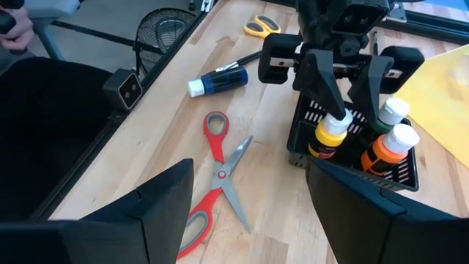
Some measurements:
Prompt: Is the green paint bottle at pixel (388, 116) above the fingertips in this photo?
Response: yes

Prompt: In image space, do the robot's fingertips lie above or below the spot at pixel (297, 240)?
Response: above

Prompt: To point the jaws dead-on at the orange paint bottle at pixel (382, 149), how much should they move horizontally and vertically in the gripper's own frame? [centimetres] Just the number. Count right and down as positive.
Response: [15.9, 5.8]

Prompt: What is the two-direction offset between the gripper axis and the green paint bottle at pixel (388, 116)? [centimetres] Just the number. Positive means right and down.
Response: [17.0, 2.5]

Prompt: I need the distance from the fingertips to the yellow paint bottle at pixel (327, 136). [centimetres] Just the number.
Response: 18.9

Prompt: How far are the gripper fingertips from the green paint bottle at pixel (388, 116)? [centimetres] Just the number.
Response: 24.2

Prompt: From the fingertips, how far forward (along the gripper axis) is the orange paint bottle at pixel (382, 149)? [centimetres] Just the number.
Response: 14.8

